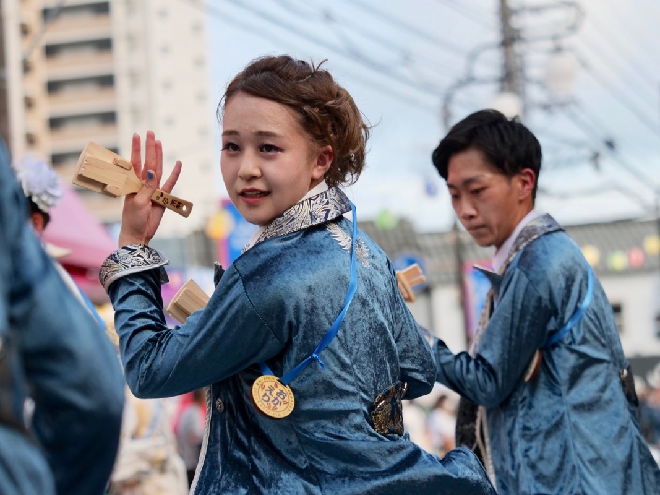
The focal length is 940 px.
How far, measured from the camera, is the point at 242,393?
211 centimetres

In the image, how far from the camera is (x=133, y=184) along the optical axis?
2.33 m

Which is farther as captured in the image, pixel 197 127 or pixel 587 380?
pixel 197 127

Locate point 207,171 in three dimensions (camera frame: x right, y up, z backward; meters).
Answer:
(-8.51, 5.26, -65.41)

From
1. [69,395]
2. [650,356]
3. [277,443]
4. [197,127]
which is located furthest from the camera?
[197,127]

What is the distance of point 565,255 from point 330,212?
3.37 feet

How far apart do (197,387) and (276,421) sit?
0.19 m

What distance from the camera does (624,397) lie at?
291 cm

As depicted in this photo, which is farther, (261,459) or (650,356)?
(650,356)

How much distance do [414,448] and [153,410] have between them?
3.53 metres

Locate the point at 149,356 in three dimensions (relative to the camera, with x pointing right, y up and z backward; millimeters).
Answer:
(-395, -238, -2062)

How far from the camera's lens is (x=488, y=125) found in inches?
122

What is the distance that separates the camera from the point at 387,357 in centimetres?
219

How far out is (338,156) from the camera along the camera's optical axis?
2381mm

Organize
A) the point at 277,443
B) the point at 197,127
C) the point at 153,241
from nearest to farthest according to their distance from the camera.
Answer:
the point at 277,443 → the point at 153,241 → the point at 197,127

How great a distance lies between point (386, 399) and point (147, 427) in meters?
3.43

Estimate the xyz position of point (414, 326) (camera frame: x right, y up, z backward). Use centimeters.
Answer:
(22, -21, -246)

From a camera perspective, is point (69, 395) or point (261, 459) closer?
point (69, 395)

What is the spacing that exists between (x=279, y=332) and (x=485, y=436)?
4.21 feet

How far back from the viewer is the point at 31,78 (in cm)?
6321

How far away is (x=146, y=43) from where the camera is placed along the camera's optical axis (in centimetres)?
6315

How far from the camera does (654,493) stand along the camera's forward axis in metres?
2.86

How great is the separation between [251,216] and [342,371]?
0.45 m
